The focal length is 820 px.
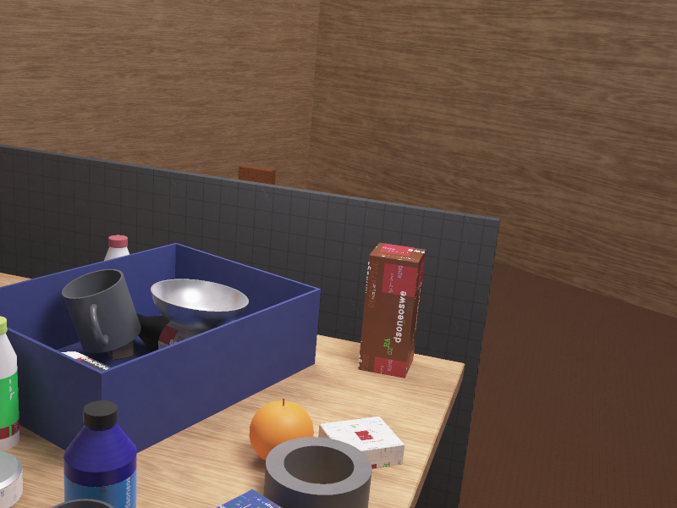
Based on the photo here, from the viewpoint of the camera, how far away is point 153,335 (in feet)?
3.878

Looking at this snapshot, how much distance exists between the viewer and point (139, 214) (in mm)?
1556

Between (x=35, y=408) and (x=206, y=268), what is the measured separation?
41.4 cm

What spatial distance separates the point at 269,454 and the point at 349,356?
39.6cm

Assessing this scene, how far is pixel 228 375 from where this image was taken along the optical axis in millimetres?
1068

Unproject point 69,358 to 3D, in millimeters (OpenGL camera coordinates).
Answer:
(-299, -116, -913)

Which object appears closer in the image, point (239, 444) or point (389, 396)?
point (239, 444)

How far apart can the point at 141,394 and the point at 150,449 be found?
76mm

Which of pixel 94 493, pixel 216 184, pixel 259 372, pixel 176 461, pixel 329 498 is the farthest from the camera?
pixel 216 184

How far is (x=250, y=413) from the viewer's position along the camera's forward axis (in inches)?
42.27

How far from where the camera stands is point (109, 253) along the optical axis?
1316 mm

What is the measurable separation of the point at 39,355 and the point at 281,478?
1.062 feet

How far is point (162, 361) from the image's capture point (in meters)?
0.958

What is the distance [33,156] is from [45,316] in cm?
53.2

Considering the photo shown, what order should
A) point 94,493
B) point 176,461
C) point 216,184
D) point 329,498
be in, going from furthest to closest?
point 216,184 → point 176,461 → point 329,498 → point 94,493

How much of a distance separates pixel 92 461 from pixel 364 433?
1.192 ft

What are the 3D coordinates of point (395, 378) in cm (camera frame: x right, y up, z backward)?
(8.4, -18.4, -121.0)

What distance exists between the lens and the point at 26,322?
1.148 m

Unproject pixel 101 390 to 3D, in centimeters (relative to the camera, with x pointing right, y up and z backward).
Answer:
(-25.7, -14.9, -89.1)

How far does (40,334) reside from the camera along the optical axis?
1.172 metres

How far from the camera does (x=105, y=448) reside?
73.9 centimetres

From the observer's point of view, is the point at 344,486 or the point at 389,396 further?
the point at 389,396
